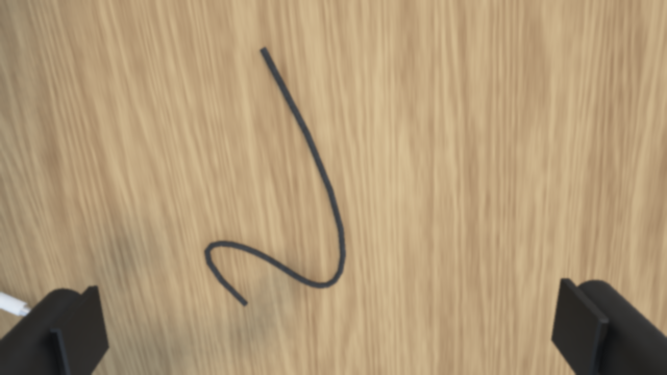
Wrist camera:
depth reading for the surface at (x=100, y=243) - 35cm
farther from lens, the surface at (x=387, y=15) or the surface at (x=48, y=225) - the surface at (x=48, y=225)
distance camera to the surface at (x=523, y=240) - 35cm
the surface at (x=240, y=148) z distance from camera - 33cm
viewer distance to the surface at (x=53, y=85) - 31cm
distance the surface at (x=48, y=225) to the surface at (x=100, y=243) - 4cm
